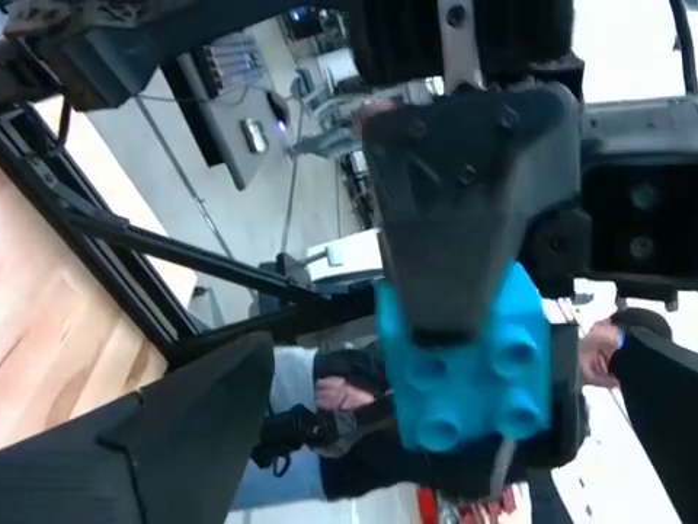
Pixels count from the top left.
Sideways, where's the blue block at (473, 390) compared to the fingertips?

right by 0.4 centimeters

How far off is the blue block at (473, 390) from whoever took this picture?

about 9.2 centimeters

